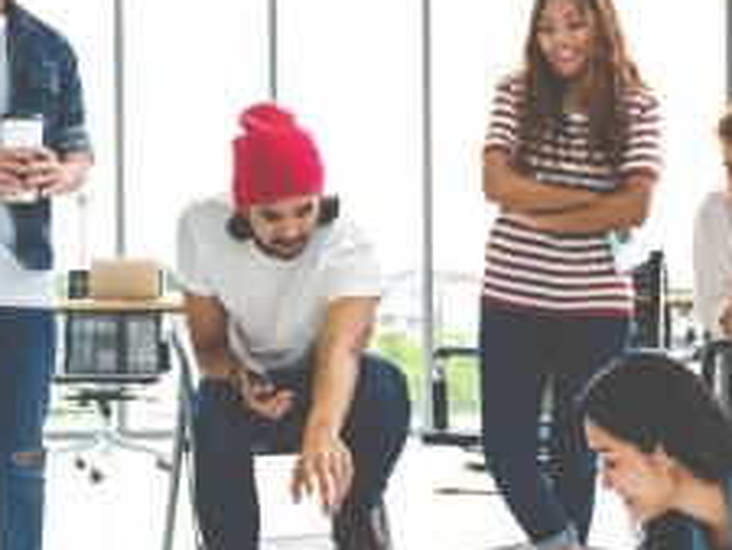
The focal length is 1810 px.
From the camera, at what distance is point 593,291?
137 inches

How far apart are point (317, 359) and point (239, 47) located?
5245 mm

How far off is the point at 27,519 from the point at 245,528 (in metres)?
0.41

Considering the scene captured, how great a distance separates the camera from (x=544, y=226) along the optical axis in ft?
11.4

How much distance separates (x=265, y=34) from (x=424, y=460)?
2118 millimetres

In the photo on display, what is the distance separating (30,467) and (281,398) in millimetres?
480

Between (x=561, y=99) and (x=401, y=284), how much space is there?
16.9 ft

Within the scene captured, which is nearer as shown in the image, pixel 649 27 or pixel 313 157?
pixel 313 157

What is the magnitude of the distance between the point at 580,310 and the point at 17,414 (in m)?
1.07

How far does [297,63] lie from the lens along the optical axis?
8.49m

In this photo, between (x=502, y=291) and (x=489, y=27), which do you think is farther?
(x=489, y=27)

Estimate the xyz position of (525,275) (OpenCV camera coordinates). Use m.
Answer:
(0.31, 0.00, 3.50)

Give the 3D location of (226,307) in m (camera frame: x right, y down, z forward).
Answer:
(-0.26, 0.06, 3.43)

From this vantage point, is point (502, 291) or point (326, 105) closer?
point (502, 291)

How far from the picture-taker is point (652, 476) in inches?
90.4

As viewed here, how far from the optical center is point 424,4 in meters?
8.58

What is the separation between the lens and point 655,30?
347 inches

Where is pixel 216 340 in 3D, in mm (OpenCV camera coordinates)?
(-281, 122, 3411)

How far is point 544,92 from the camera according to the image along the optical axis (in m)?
3.54

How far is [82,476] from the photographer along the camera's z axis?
760 centimetres

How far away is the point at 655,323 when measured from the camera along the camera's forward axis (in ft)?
16.0
